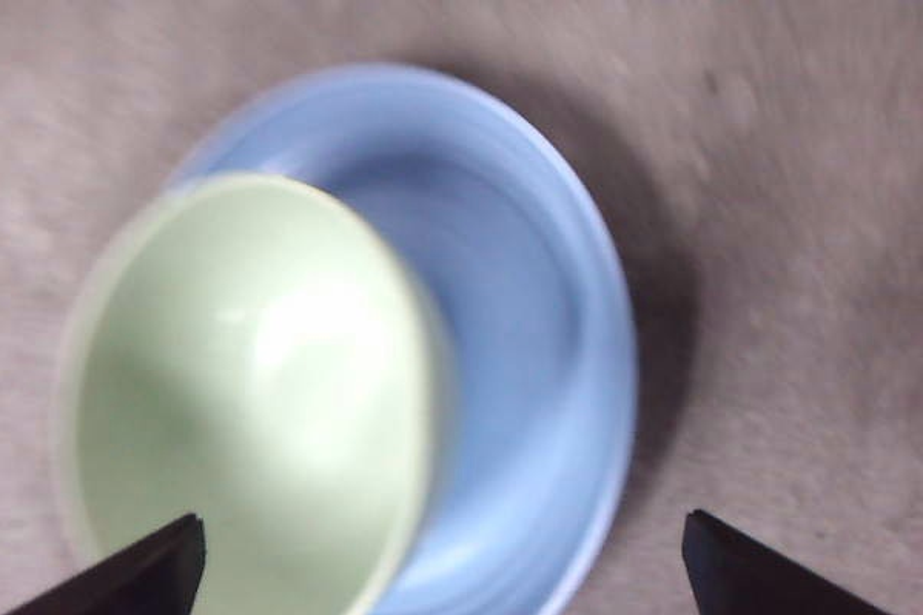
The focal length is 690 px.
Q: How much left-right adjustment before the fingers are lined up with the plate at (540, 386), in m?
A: Right by 0.029 meters
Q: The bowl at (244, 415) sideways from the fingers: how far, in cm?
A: Left by 7.3 centimeters
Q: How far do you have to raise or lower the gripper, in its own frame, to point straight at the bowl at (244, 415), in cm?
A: Down by 3.6 centimeters
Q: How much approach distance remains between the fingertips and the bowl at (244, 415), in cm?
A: 12.6 centimeters
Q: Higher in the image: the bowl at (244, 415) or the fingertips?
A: The bowl at (244, 415)
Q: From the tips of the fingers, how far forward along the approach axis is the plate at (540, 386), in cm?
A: 9.0 centimeters
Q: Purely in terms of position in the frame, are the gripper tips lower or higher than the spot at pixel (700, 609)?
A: Higher
